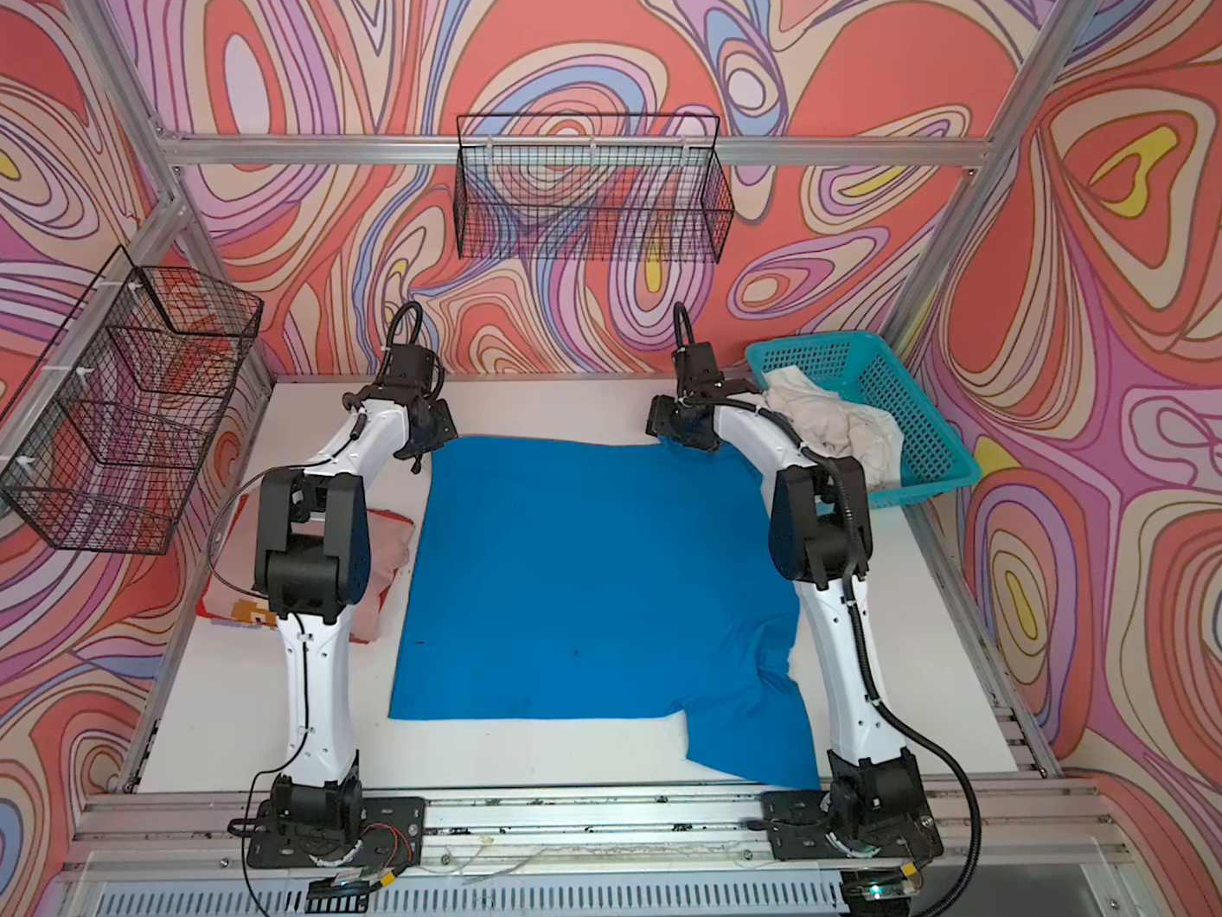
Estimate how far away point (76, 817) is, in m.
0.749
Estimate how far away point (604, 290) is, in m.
1.143
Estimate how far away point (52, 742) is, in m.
0.727
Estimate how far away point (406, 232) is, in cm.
105.3
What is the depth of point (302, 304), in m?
1.150
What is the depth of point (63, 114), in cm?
75.7
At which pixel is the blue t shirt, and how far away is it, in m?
(649, 580), 0.963 m
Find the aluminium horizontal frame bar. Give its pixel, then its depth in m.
(455, 150), 0.893 m
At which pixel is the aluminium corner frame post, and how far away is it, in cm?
(209, 243), 103.0 cm
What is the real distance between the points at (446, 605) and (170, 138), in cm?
77.0
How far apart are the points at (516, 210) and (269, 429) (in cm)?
61.0
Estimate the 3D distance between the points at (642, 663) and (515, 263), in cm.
68.5
